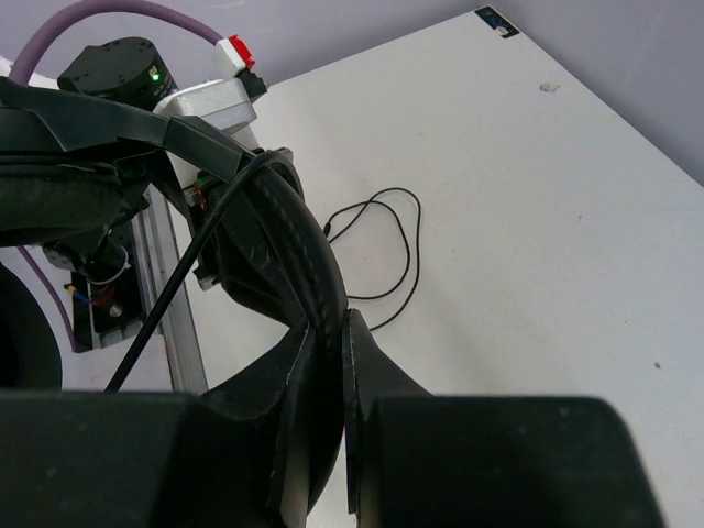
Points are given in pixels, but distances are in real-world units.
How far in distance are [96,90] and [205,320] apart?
1.170ft

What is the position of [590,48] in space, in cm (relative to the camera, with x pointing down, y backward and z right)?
(-35.2, -67.6, 37.7)

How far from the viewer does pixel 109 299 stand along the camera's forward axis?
0.597 meters

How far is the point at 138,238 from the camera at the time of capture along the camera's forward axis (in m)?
0.646

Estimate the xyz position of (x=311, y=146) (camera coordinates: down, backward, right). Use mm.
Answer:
(-205, -714, -67)

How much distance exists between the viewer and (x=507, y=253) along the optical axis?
1.851 ft

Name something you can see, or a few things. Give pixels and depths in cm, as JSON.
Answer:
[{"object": "padded headband", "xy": [289, 226], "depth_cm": 11.8}]

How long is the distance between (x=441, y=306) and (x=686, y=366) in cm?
27.1

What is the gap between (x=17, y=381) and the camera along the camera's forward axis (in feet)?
0.512

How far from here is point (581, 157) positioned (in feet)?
2.057

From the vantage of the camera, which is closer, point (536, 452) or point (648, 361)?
point (536, 452)

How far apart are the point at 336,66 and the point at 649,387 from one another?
71.8 centimetres

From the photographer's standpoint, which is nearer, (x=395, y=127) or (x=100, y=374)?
(x=100, y=374)

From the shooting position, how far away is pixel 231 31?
74.4 centimetres

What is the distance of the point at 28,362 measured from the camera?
0.161 meters

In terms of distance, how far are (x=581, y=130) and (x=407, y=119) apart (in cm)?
26.9

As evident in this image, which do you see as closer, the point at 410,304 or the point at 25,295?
the point at 25,295

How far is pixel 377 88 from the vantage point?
76.6 cm
